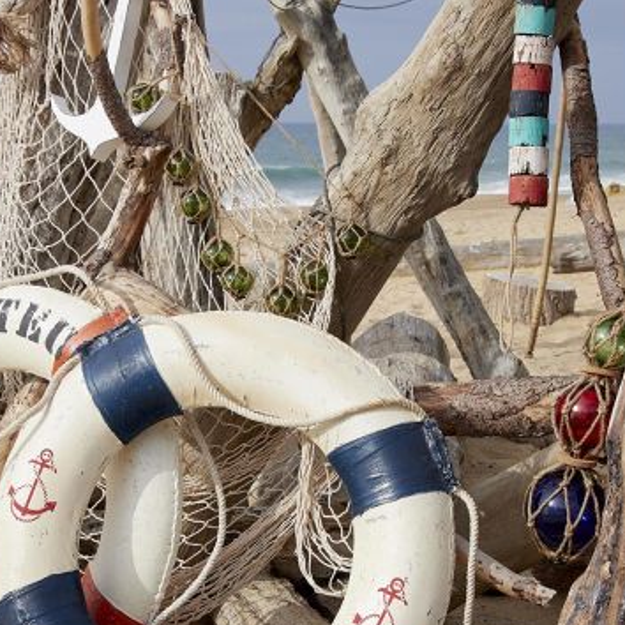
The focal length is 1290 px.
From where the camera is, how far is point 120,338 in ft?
8.29

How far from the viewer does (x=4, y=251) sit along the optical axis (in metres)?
3.25

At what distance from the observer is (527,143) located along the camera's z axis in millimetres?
2700

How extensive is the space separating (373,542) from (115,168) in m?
1.19

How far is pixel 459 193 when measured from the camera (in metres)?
3.11

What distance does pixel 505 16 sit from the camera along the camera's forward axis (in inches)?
114

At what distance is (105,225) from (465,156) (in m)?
0.99

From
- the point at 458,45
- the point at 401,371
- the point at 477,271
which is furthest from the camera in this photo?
the point at 477,271

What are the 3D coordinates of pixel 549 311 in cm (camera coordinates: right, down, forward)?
(136, -1, 739)

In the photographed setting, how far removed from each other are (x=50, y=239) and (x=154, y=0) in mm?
713

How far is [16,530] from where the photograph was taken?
2503 millimetres

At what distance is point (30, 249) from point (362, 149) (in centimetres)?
88

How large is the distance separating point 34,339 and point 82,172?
0.74 meters

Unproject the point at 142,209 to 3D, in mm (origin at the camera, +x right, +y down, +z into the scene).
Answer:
(-400, -243, 3023)

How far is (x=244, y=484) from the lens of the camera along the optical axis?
310 centimetres

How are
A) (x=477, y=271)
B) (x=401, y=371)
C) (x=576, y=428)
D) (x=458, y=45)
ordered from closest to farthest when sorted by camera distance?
(x=576, y=428) < (x=458, y=45) < (x=401, y=371) < (x=477, y=271)

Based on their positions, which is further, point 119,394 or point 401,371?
point 401,371

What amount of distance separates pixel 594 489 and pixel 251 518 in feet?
3.39

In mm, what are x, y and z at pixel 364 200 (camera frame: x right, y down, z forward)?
(125, -270, 3099)

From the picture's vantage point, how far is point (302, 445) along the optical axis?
265cm

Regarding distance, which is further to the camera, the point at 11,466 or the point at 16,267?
the point at 16,267

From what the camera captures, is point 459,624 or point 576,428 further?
point 459,624

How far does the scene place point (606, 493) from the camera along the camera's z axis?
89.8 inches
